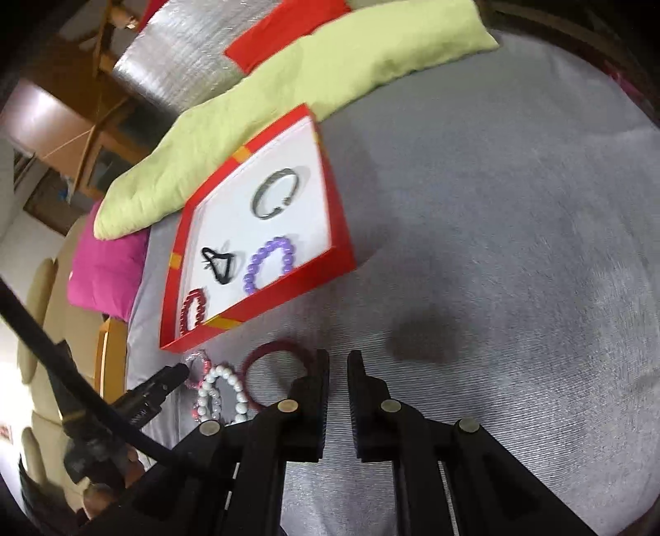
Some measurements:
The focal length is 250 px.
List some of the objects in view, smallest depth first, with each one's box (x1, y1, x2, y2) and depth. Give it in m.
red box: [160, 105, 356, 353]; 0.159 m
dark red bangle: [239, 340, 314, 411]; 0.169 m
purple beaded bracelet: [243, 237, 295, 295]; 0.199 m
white beaded bracelet: [192, 362, 248, 424]; 0.201 m
silver bangle: [251, 168, 300, 220]; 0.260 m
red beaded bracelet: [180, 288, 207, 336]; 0.271 m
black hair clip: [201, 247, 235, 285]; 0.287 m

